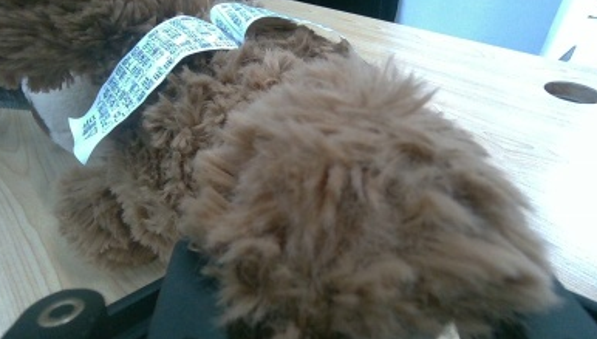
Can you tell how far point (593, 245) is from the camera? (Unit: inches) 7.3 in
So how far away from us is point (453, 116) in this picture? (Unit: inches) 11.7 in
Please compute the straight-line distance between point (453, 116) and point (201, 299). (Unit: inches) 11.5 in
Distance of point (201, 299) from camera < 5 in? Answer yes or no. Yes
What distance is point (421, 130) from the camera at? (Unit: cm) 7.0 cm
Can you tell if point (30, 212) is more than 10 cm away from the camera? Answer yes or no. Yes
